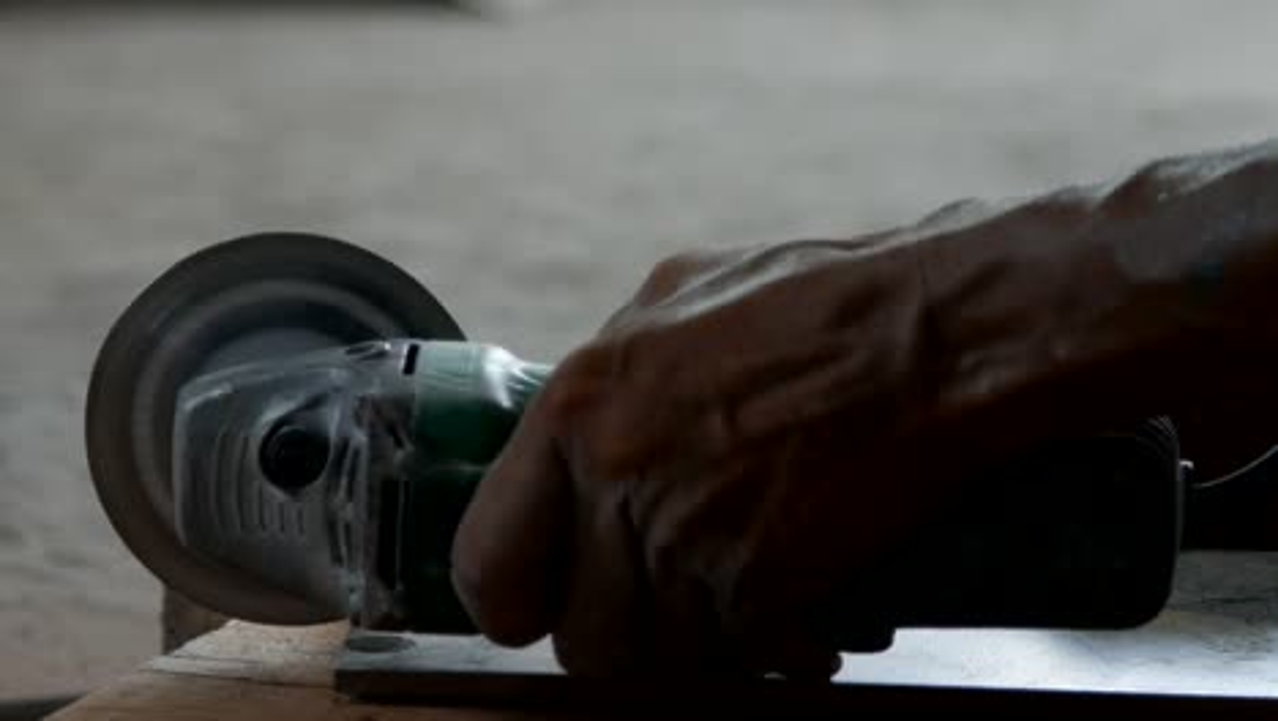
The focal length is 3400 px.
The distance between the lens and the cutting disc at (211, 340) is 96 centimeters.
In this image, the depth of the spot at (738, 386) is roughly 78 centimeters.
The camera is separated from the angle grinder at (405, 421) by 84 centimeters.
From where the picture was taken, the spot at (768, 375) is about 78 centimeters away.
